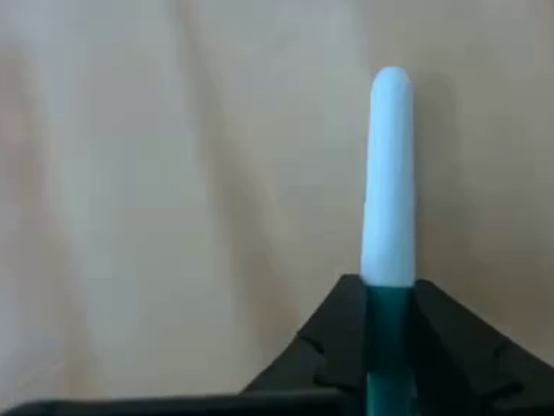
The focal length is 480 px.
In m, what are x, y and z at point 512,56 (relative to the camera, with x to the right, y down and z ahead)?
(0.056, -0.036, 0.107)

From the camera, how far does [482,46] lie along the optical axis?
0.109 m

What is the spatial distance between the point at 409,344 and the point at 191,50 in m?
0.092

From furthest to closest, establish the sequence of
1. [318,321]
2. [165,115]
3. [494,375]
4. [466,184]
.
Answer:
[165,115], [466,184], [318,321], [494,375]

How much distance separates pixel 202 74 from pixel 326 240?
0.054 m

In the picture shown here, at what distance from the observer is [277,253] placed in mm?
119

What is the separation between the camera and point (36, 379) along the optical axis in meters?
0.134

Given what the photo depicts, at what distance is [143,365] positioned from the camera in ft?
0.415

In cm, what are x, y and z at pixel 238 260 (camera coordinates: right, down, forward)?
(-0.9, 1.3, 12.2)

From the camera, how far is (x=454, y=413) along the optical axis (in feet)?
0.218

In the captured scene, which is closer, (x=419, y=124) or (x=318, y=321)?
(x=318, y=321)

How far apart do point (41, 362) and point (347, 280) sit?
86 millimetres

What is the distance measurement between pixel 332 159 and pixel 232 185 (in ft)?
0.086

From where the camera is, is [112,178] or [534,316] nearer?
[534,316]

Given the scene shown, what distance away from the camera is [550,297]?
0.100 metres

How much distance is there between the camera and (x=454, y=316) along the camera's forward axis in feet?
0.266

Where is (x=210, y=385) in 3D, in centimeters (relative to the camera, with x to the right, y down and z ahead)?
(-1.6, 4.4, 12.1)

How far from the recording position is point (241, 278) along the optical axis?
121 millimetres

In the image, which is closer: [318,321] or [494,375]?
[494,375]

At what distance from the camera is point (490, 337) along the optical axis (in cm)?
7.1

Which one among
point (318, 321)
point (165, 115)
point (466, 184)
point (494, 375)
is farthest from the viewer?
point (165, 115)

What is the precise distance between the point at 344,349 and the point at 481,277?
2.00 inches

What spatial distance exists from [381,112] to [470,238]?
0.037m
